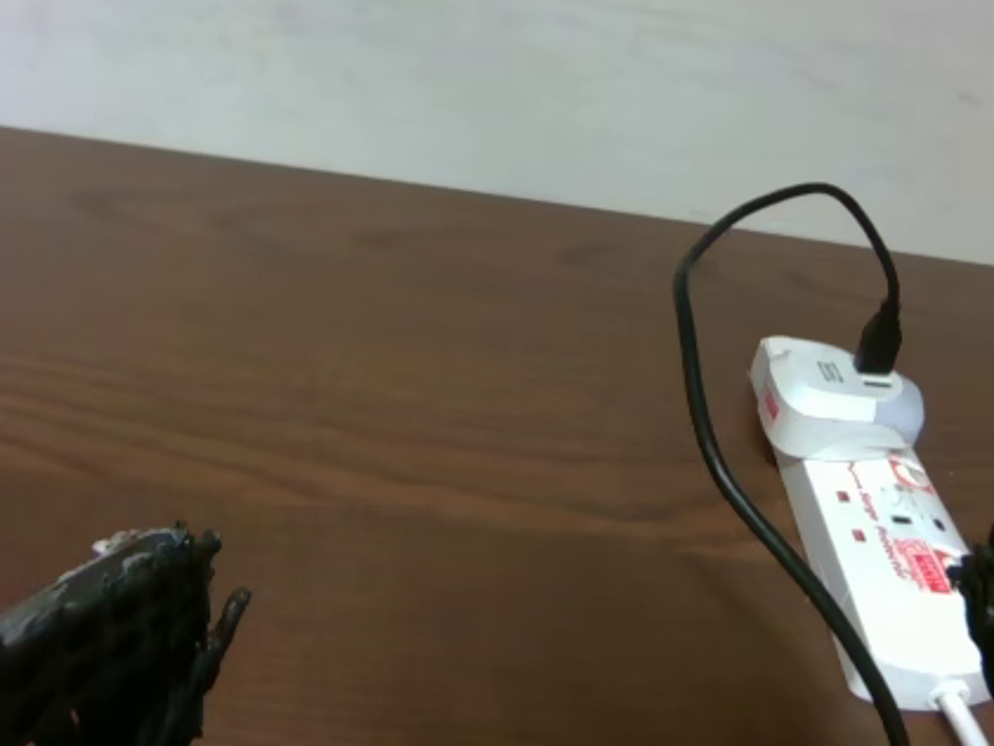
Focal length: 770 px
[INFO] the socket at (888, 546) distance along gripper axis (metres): 0.170
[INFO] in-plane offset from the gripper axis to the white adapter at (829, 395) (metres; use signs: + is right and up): 0.112, -0.100
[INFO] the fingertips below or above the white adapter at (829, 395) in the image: below
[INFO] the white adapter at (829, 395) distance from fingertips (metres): 0.268
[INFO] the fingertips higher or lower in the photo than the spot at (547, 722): higher
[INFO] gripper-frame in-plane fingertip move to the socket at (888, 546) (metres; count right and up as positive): 0.126, -0.140
